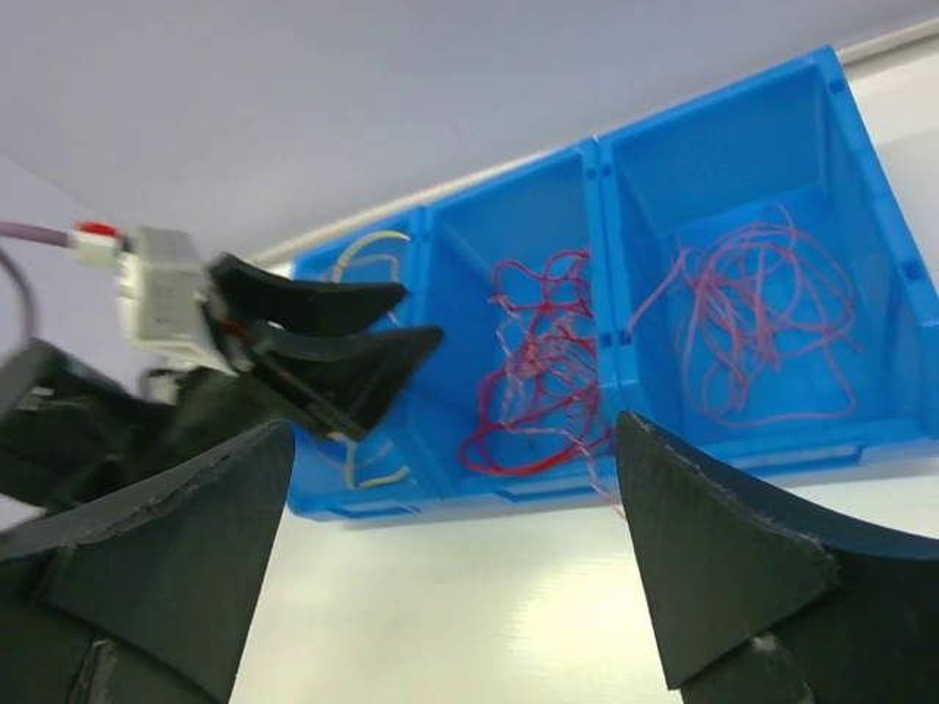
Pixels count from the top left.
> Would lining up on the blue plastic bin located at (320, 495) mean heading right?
no
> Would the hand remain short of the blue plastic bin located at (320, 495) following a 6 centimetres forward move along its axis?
yes
